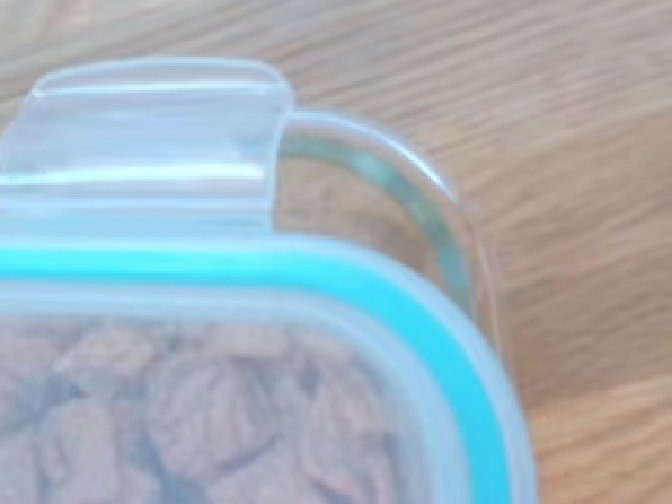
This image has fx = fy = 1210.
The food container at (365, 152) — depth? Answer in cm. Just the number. 25.8
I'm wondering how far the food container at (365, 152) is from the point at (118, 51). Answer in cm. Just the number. 6.0
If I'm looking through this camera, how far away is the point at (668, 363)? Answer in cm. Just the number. 24.9
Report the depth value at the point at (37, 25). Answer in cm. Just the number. 26.9
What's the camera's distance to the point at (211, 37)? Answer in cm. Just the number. 26.5
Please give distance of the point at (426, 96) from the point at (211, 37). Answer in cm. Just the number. 4.9
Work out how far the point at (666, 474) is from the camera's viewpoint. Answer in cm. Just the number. 24.7
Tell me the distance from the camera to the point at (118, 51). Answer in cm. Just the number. 26.6
